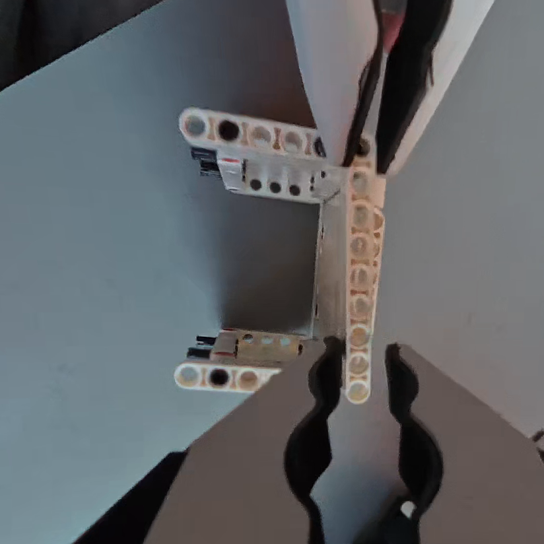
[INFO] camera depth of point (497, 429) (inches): 3.5
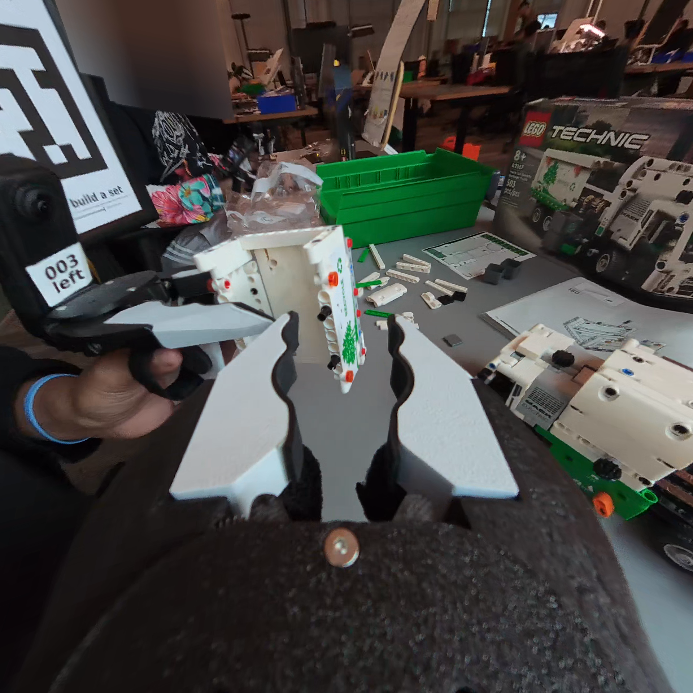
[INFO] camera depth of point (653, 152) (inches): 12.6
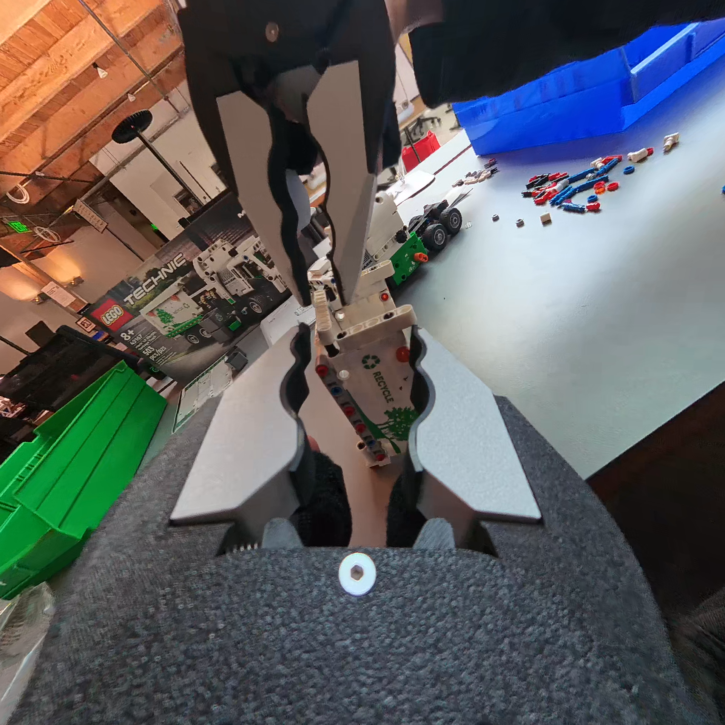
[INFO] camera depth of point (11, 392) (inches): 49.2
